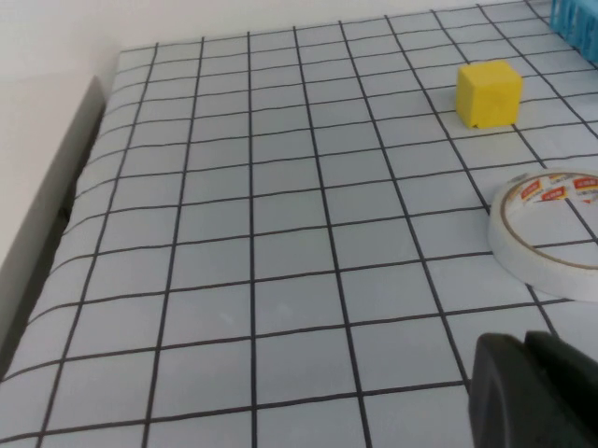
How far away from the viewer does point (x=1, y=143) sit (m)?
That's 0.566 m.
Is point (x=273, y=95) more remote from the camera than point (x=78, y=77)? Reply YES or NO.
NO
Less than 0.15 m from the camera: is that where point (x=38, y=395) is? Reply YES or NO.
NO
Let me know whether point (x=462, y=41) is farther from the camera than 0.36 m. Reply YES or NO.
YES
